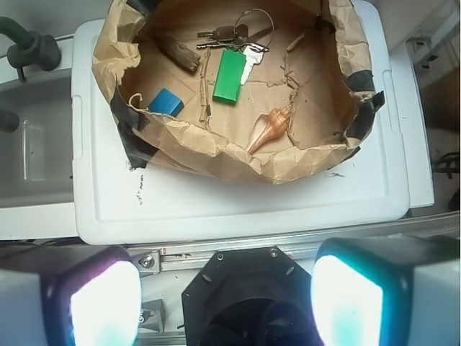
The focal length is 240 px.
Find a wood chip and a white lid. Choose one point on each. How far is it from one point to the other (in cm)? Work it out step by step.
Wood chip: at (178, 52), depth ≈ 29.1 cm
White lid: at (238, 201), depth ≈ 28.7 cm
Difference across the image ≈ 19.9 cm
Depth difference = 29.1 - 28.7 = 0.4 cm
Straight-line distance = √(difference across the image² + depth difference²) = √(19.9² + 0.4²) = 19.9 cm
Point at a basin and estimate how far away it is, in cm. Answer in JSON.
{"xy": [36, 151], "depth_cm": 30.0}
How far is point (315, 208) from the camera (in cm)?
28.4
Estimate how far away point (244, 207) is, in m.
0.29
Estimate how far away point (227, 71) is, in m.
0.29
